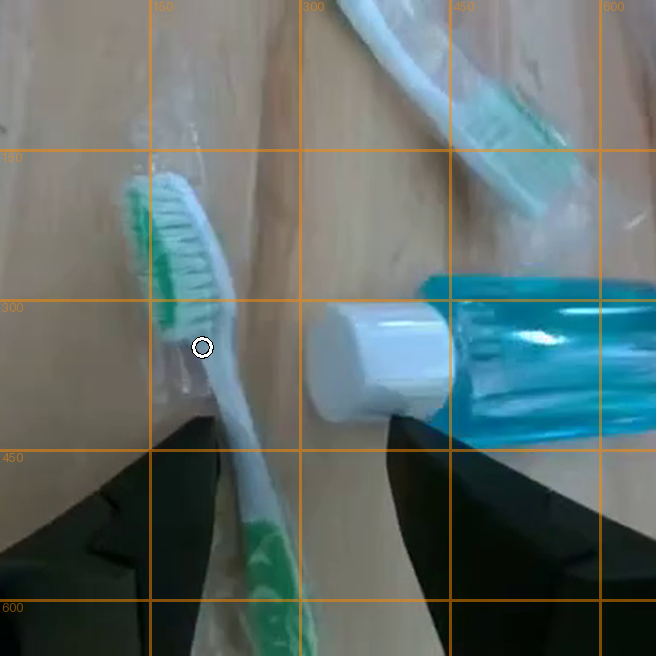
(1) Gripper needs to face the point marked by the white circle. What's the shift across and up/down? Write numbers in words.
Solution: Left: two centimetres, then up: two centimetres
